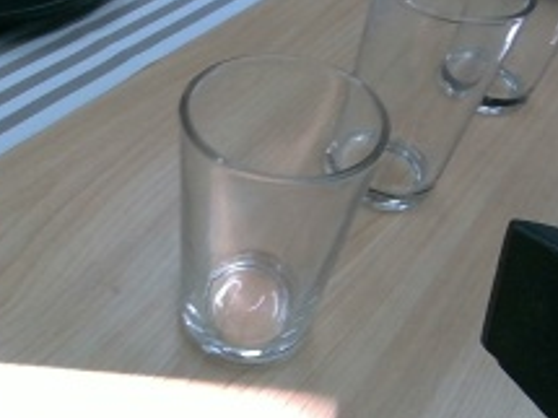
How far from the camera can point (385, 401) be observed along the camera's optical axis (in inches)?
9.35

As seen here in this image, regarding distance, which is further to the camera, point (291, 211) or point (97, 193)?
point (97, 193)

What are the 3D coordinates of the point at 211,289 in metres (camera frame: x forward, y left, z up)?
(0.204, 0.025, -0.029)

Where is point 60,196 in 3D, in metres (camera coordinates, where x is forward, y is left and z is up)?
(0.283, 0.115, 0.007)

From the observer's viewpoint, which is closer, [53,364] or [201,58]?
[53,364]

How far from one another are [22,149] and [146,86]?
3.69 inches

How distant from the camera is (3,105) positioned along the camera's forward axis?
0.325 m

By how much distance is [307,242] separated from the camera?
0.179 metres

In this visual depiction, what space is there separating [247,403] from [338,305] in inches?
2.59

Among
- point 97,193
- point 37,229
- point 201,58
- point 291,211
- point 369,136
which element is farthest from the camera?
point 201,58

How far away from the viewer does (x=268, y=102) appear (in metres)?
0.206

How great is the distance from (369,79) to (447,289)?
0.346 ft

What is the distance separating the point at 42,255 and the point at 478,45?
0.210 metres

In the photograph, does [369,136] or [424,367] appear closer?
[369,136]

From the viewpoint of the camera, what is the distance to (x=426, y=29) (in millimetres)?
239

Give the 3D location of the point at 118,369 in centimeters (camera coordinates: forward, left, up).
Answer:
(22.4, 6.6, -6.7)

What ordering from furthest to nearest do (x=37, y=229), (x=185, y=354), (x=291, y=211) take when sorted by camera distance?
1. (x=37, y=229)
2. (x=185, y=354)
3. (x=291, y=211)

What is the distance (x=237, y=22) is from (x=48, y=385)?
308 mm

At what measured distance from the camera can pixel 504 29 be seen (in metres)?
0.239

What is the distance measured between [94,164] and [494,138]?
24.2 cm

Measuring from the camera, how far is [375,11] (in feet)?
0.834

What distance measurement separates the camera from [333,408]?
231 millimetres

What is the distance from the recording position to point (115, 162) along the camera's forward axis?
0.307 metres
